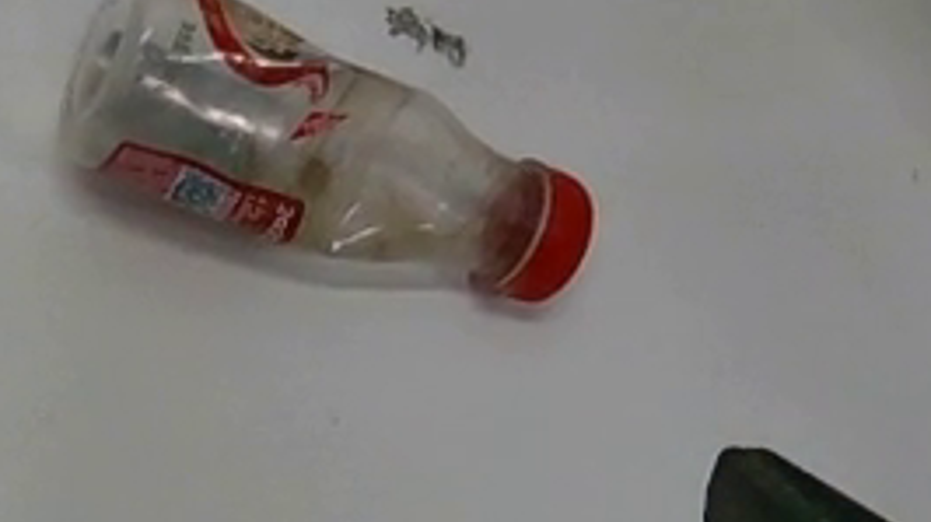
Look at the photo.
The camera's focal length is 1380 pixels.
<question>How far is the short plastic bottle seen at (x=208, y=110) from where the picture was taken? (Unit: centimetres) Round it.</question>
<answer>34 centimetres</answer>
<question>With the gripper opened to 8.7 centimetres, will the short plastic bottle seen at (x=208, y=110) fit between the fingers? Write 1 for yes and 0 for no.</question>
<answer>1</answer>
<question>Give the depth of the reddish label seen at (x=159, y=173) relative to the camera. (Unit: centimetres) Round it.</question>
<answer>35 centimetres</answer>
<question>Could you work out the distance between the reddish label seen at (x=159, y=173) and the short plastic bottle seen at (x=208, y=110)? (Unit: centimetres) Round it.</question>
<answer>2 centimetres</answer>
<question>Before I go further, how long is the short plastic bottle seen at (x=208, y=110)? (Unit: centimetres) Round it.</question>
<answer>15 centimetres</answer>
